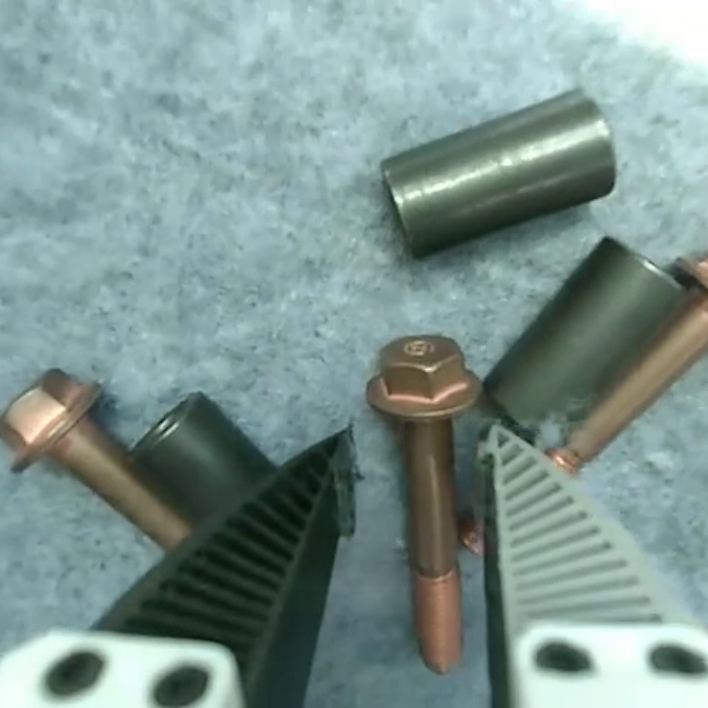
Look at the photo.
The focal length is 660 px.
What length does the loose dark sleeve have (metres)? 0.036
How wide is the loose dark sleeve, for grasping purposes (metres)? 0.017
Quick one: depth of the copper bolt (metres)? 0.123
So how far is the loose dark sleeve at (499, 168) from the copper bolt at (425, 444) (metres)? 0.051
